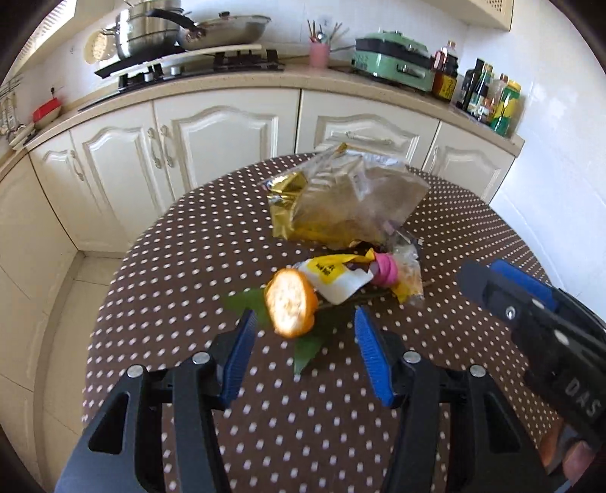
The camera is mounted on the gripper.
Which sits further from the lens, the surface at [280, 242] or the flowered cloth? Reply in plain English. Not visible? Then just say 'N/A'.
N/A

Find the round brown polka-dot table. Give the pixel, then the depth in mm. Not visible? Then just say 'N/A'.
[181, 288], 160 mm

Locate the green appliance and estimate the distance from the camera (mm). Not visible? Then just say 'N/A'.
[394, 61], 484 mm

